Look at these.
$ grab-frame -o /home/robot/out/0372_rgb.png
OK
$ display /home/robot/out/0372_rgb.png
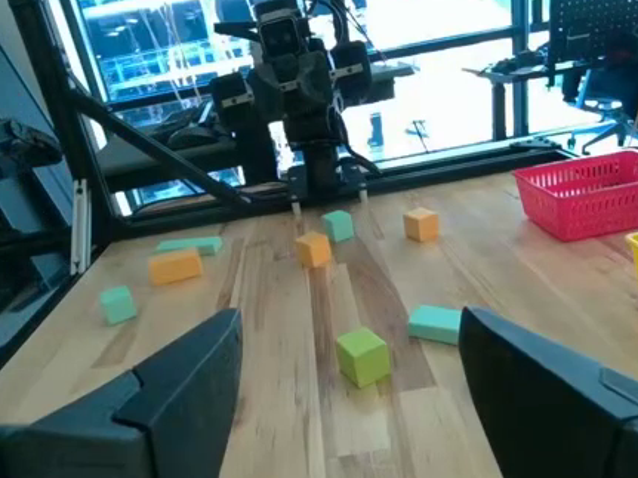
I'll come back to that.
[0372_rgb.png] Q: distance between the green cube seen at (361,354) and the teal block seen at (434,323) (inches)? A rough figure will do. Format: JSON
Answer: {"answer_in": 3}
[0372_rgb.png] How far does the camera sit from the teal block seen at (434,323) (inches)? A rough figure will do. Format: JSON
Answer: {"answer_in": 16}
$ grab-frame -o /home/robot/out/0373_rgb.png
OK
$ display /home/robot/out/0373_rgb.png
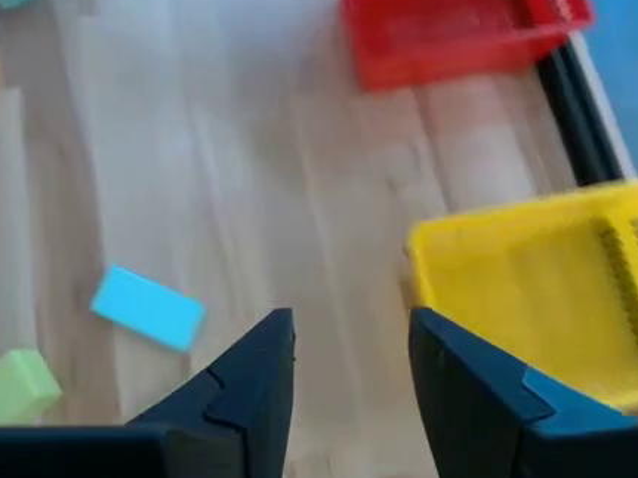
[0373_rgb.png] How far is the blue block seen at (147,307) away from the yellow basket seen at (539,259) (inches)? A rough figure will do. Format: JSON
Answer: {"answer_in": 10}
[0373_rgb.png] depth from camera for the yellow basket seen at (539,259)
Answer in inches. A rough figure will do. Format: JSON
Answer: {"answer_in": 12}
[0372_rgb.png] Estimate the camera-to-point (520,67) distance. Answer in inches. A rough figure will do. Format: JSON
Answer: {"answer_in": 102}
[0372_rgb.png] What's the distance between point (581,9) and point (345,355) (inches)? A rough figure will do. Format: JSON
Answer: {"answer_in": 98}
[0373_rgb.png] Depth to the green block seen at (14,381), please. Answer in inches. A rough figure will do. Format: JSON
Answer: {"answer_in": 10}
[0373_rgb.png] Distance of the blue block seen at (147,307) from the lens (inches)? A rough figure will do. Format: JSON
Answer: {"answer_in": 11}
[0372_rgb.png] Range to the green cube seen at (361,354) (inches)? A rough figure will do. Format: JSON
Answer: {"answer_in": 14}
